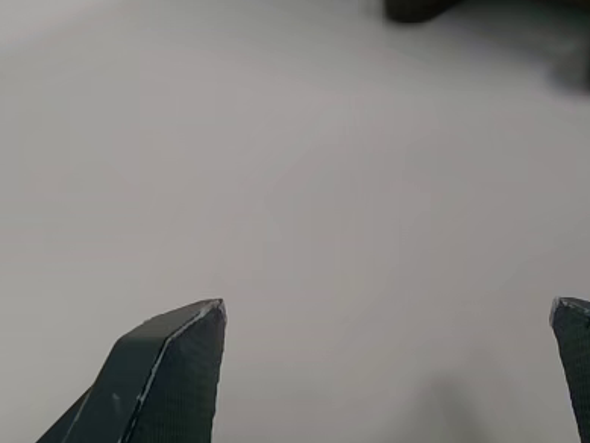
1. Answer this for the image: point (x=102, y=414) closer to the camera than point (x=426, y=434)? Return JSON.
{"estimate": true}
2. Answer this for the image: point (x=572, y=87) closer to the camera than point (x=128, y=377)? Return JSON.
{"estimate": false}
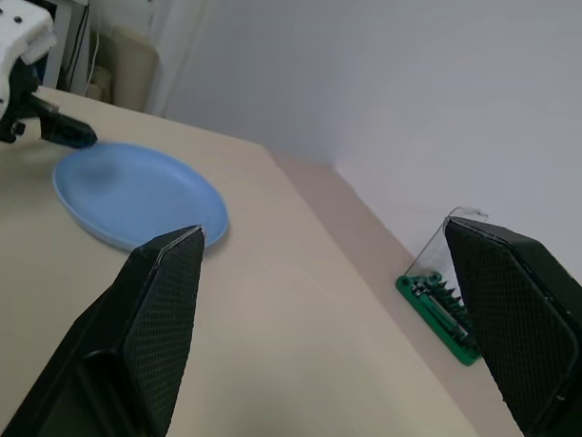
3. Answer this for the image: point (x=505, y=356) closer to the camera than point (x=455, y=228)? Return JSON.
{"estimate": true}
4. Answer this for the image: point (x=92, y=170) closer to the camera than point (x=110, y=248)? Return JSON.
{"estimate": false}
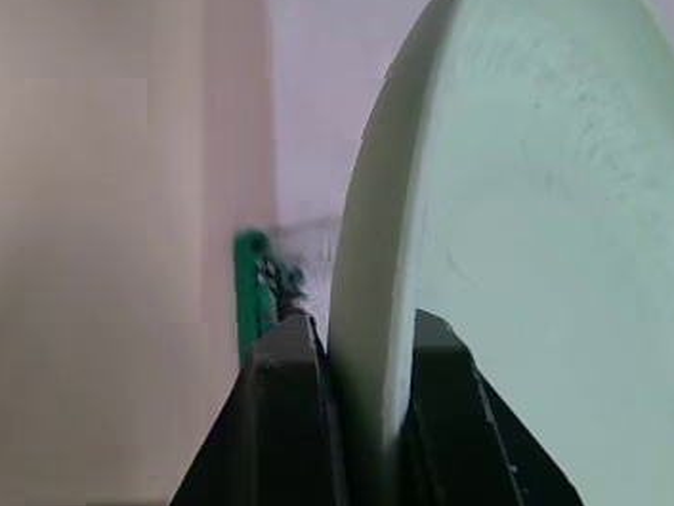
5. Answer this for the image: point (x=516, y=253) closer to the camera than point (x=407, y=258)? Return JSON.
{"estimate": false}
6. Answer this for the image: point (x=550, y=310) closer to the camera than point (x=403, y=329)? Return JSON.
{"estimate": false}
